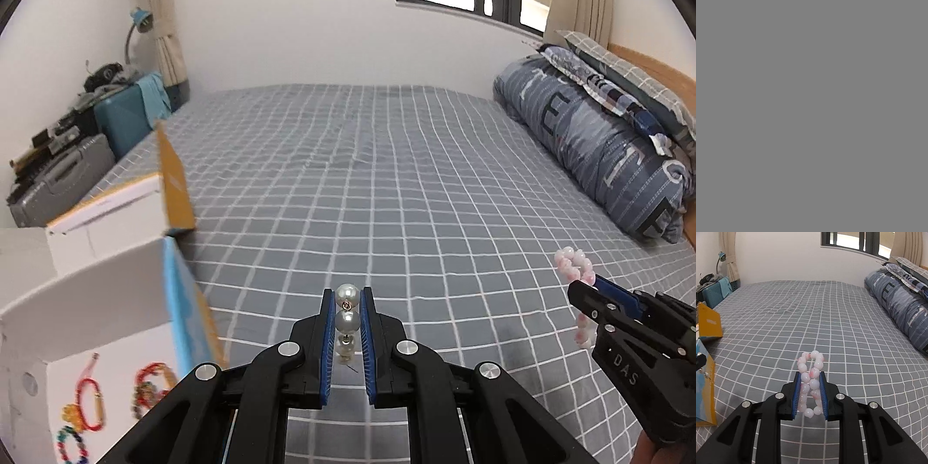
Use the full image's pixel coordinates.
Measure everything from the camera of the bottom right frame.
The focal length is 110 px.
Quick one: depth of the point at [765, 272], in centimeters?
about 90.5 cm
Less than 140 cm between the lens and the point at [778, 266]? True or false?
true
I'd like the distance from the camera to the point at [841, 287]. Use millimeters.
about 849 mm
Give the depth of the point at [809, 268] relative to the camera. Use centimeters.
about 87.1 cm
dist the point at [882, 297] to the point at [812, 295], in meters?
about 0.534 m
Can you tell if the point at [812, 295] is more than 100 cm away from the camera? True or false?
false
